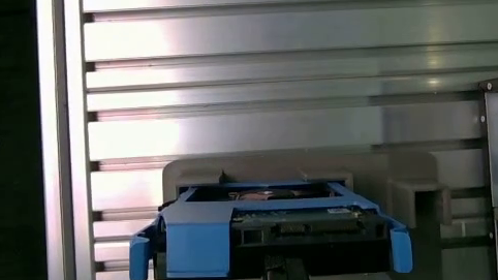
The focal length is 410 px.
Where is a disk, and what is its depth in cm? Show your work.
Position in the image: (273, 234)
Endpoints: (133, 235), (404, 224)
Span in pixels = √((404 - 133)² + (235 - 224)²) = 271 px
Real span ≈ 11.6 cm
Depth = focal length × real span / span in pixels = 410 × 11.6 / 271 = 17.5 cm
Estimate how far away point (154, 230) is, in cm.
17.9
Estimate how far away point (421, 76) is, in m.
0.332
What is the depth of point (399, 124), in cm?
33.0
